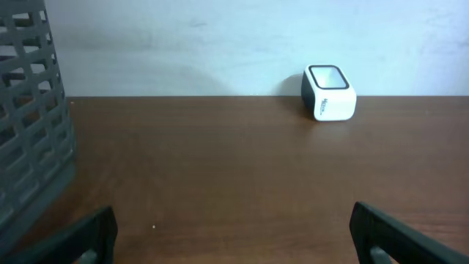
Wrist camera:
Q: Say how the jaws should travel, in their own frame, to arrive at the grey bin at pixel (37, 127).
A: 0.216 meters left / 0.036 meters down / 0.161 meters forward
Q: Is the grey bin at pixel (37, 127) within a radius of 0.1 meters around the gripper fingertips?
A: No
